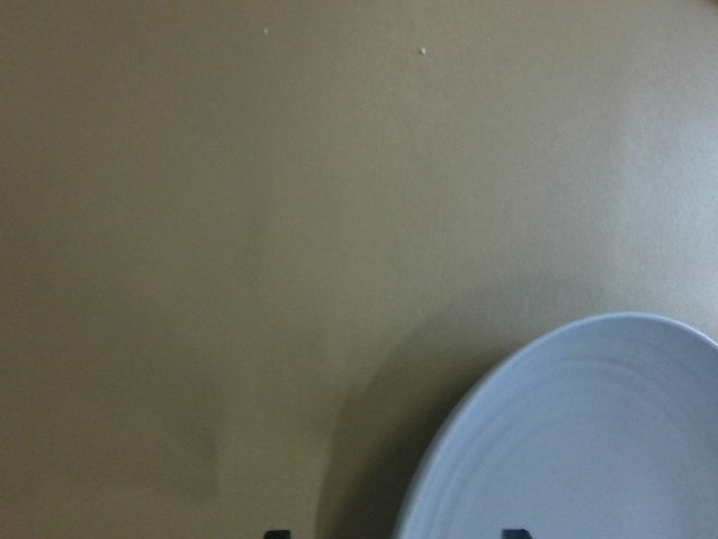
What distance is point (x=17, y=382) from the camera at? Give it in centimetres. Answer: 15.4 centimetres
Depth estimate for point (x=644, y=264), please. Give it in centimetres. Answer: 25.5 centimetres
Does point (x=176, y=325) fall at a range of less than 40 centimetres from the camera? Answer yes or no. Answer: yes
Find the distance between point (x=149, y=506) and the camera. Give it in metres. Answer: 0.165 metres
